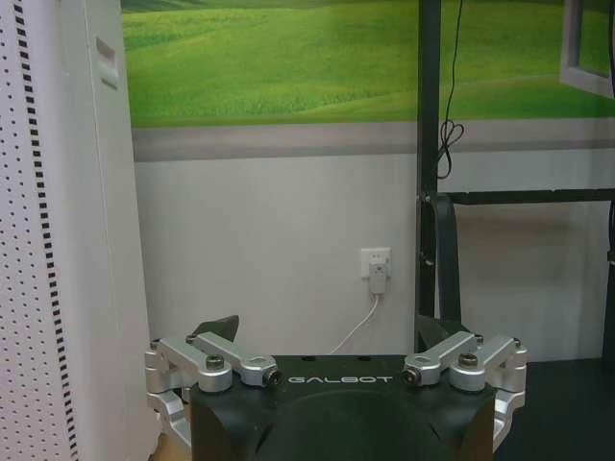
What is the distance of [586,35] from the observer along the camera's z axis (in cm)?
100.4

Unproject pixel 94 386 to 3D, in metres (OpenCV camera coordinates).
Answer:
(-0.331, 0.232, 0.577)

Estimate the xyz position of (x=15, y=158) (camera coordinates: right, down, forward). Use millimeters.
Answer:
(-385, -101, 492)

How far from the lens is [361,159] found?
100.9 cm

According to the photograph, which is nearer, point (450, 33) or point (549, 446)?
point (549, 446)

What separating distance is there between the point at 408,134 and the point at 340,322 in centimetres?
54.7

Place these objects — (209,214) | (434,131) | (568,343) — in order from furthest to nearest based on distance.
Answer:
(568,343), (209,214), (434,131)

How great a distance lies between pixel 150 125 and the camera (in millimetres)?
959

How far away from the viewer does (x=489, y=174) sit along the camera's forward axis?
104.0cm

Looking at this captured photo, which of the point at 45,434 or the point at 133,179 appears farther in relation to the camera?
the point at 133,179

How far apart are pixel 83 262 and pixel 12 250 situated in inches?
3.33

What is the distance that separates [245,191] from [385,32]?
0.548 meters

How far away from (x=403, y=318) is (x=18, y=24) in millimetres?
1011

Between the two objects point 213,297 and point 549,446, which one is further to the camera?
point 213,297

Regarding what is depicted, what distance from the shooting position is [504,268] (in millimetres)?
1084

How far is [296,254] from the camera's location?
1.036 metres

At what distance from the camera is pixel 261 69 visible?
3.147ft

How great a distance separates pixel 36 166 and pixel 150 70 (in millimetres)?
546

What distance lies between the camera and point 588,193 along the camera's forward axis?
29.89 inches

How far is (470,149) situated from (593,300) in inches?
23.51

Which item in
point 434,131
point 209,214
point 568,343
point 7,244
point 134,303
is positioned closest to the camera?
point 7,244

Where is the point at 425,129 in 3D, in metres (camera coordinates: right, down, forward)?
(0.271, -0.251, 0.886)

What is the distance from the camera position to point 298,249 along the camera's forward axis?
1033mm
